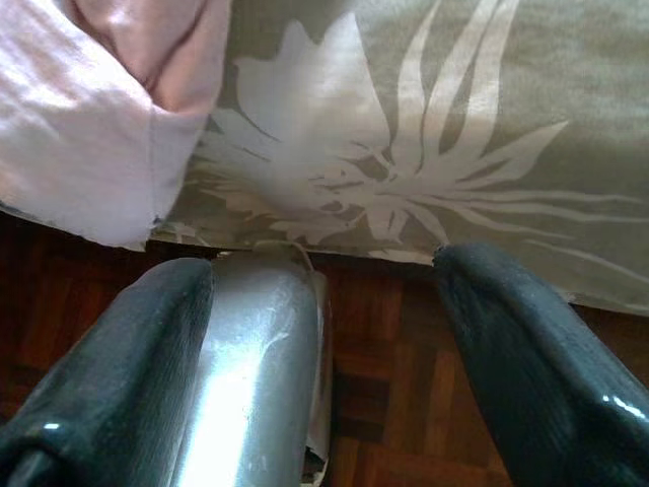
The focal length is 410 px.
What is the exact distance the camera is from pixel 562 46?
0.416 ft

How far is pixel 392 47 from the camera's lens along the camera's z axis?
5.37 inches

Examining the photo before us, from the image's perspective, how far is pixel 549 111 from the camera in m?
0.136

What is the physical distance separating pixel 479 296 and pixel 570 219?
136 millimetres

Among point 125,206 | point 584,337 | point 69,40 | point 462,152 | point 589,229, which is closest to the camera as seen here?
point 584,337

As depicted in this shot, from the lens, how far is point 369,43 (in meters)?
0.137

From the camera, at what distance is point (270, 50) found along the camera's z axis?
137mm

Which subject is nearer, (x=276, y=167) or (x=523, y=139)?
(x=523, y=139)

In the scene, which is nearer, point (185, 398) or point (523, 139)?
point (185, 398)

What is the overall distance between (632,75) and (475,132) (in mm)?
48

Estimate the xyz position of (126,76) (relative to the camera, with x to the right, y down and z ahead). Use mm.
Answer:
(-52, -43, 108)

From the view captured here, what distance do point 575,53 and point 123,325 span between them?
0.147 m

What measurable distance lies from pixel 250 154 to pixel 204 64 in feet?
0.197

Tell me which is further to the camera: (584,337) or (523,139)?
(523,139)

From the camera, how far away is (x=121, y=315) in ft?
0.220

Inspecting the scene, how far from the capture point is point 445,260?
91 millimetres

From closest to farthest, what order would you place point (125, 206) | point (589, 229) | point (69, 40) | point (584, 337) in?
point (584, 337), point (69, 40), point (125, 206), point (589, 229)

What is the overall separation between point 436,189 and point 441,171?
1.4 centimetres

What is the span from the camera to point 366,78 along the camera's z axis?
142 millimetres

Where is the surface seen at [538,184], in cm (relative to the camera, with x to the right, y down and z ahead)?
(8.7, -2.2, 16.1)

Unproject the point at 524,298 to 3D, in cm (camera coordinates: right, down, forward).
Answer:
(3.4, 1.0, 6.8)

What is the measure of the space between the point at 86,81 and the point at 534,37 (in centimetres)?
13.3

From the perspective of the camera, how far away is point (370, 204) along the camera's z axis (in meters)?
0.205
